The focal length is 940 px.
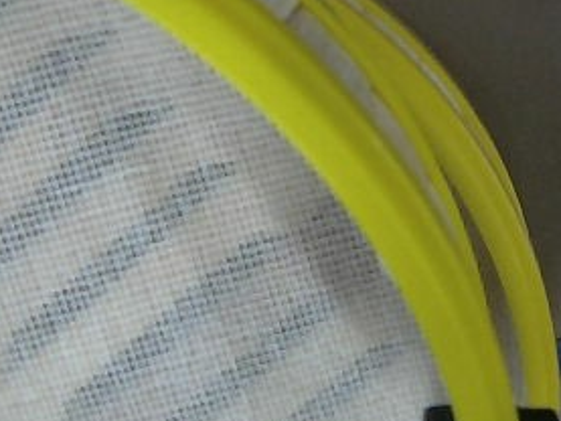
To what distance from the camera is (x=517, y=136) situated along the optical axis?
0.232 metres

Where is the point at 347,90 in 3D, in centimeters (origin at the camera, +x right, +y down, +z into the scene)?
(0.9, -1.6, 12.5)

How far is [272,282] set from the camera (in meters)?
0.193

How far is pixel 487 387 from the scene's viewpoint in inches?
5.07

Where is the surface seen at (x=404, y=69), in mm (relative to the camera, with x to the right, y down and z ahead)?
(26, -30, 197)

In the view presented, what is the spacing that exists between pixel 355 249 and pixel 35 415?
0.087m

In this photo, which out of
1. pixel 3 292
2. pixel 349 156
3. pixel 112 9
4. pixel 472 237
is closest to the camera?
pixel 349 156

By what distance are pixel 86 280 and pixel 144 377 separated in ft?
0.083

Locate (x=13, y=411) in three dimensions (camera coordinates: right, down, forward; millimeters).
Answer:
(-57, 43, 220)

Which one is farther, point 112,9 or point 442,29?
point 442,29

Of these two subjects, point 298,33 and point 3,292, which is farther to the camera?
point 3,292

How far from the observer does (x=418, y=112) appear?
191 millimetres

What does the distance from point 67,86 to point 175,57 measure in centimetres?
2.2

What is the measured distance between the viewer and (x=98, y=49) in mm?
181

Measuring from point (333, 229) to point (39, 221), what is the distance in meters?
0.062

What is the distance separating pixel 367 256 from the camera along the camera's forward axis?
0.174m

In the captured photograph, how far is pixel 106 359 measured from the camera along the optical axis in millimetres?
212

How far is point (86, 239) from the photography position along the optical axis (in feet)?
0.659

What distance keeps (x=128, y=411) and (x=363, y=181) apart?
11.3cm

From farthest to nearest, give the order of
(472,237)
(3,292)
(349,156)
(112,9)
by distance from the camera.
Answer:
(472,237) → (3,292) → (112,9) → (349,156)

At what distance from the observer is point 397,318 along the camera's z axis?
0.169 metres

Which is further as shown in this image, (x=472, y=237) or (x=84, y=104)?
(x=472, y=237)

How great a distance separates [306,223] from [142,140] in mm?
36
